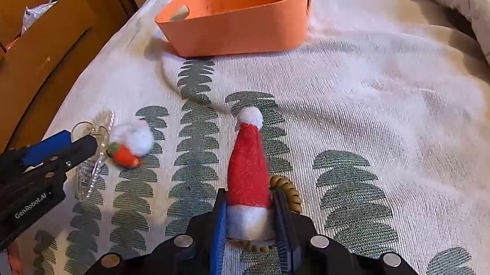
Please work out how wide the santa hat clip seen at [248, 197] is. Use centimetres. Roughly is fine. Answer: 2 cm.
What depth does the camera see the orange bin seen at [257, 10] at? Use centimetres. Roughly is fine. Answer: 22 cm.
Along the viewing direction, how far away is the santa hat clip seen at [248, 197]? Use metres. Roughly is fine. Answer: 0.11 m.
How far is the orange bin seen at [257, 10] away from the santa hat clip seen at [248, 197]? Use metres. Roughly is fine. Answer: 0.19 m.
